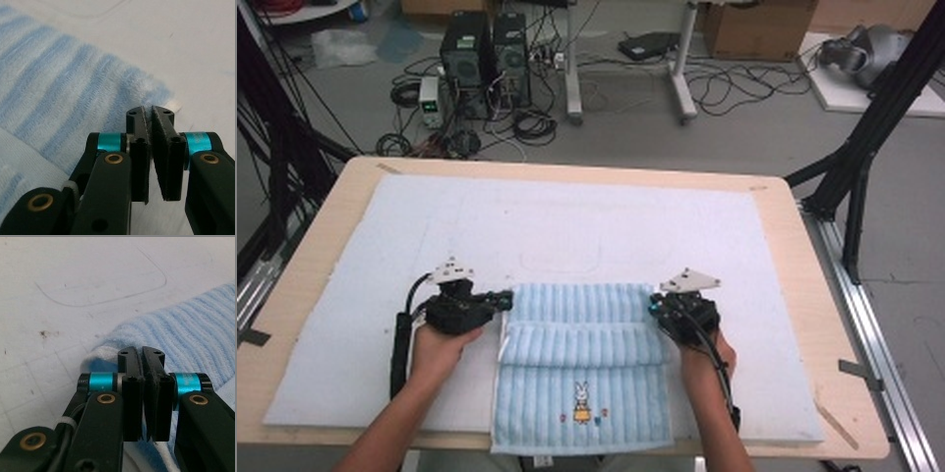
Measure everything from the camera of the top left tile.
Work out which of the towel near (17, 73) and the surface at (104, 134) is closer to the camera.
The surface at (104, 134)

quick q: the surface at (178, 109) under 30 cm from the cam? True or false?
True

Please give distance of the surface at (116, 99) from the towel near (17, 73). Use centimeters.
6.1 cm

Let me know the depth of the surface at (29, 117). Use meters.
0.111 m

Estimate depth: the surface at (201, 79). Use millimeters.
158 mm

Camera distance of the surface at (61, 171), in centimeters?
9.6 cm

